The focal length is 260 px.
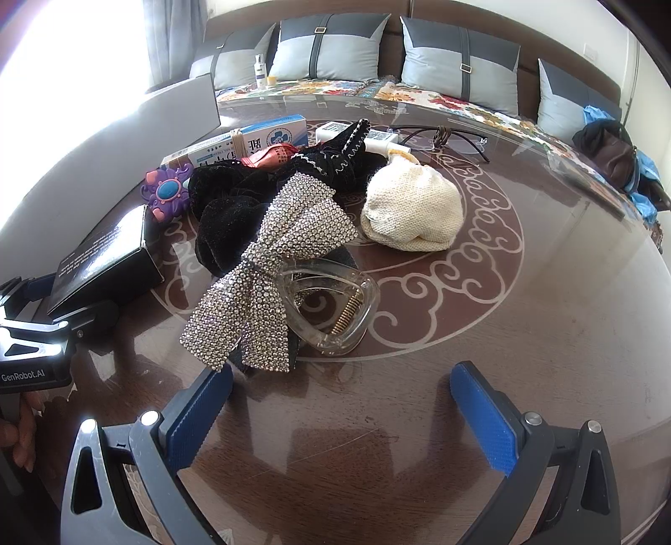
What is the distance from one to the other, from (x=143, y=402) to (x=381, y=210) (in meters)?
0.17

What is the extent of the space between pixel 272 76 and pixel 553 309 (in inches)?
51.38

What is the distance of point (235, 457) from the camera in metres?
0.09

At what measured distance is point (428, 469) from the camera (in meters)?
0.09

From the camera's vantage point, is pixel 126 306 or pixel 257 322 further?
pixel 126 306

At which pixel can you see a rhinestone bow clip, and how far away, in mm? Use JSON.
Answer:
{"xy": [273, 272], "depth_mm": 85}

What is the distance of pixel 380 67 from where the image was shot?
0.88m

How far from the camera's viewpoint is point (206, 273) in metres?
0.15

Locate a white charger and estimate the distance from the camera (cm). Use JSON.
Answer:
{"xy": [378, 136], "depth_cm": 23.8}

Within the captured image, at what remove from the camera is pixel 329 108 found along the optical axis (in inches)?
14.14

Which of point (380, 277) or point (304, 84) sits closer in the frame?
point (380, 277)

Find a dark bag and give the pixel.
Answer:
(612, 154)

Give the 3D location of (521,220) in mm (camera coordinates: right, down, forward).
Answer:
(166, -61, 187)

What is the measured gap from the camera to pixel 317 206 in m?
0.10

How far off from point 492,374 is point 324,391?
0.09 m

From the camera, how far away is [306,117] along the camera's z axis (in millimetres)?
326

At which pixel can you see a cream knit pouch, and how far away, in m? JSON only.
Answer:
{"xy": [410, 209], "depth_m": 0.132}

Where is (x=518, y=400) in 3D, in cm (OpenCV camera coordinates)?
(9.2, 5.9, 10.0)

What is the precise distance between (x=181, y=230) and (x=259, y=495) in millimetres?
189

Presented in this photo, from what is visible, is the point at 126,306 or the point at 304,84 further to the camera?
the point at 304,84

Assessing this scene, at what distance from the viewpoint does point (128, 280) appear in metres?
0.12
